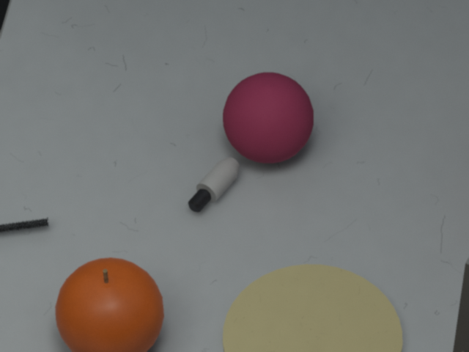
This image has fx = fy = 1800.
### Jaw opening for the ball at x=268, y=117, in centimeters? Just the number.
5.5

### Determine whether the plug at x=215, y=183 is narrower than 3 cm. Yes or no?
yes

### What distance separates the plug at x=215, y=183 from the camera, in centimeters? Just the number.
110.4

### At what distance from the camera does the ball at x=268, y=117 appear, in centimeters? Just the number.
109.1

